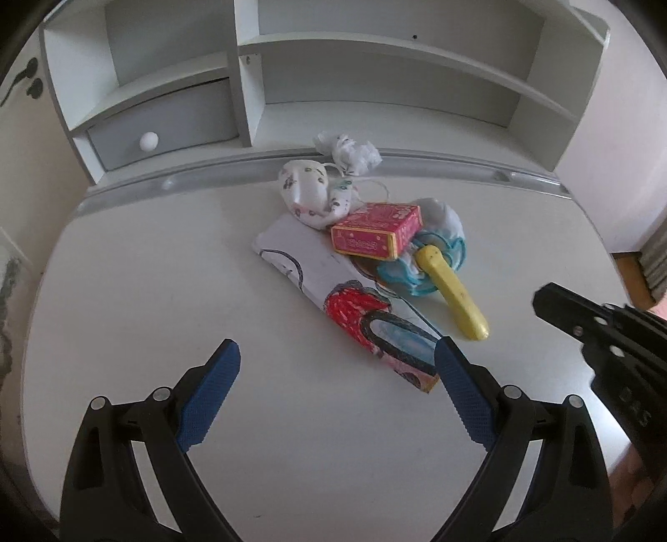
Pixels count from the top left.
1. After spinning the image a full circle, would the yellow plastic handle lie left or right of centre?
Right.
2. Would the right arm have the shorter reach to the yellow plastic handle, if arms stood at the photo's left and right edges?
Yes.
